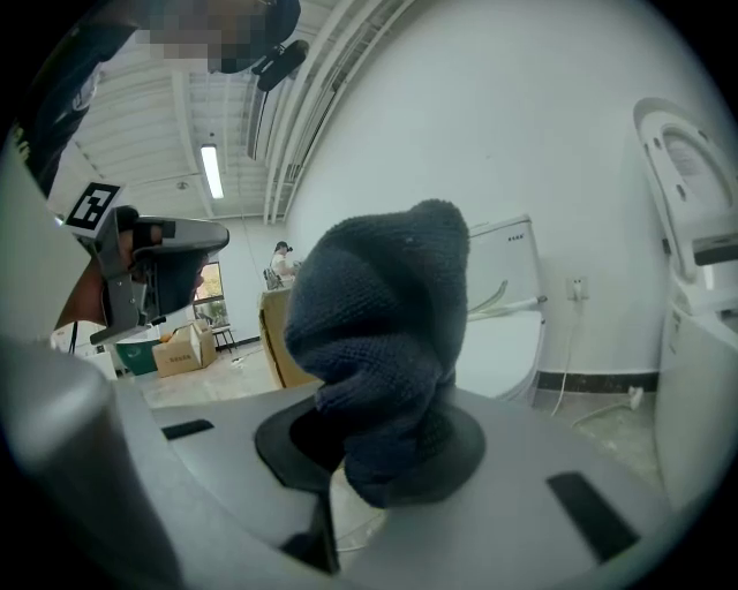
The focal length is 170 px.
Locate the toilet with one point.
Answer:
[512, 346]

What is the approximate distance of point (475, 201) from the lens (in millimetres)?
653

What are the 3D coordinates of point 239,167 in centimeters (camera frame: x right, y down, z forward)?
(-205.2, -189.1, 192.8)

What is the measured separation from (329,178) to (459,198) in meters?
1.47

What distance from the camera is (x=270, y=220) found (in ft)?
10.77

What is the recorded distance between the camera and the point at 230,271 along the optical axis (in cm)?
286.1

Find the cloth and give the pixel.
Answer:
[386,346]

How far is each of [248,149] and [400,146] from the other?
2105mm

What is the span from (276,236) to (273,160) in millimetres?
1900

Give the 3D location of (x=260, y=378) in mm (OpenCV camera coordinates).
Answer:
(-1008, 775, 1291)

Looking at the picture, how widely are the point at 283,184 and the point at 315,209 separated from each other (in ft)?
3.30

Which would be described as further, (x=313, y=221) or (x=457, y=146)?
(x=313, y=221)

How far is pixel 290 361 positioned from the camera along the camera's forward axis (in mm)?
429

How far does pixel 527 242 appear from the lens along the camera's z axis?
0.40 m

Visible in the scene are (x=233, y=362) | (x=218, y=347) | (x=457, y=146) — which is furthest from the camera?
(x=218, y=347)

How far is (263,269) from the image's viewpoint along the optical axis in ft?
10.55

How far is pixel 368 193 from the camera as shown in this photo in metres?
1.20

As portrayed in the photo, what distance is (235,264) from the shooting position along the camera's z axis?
9.606ft

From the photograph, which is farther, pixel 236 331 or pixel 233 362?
pixel 236 331
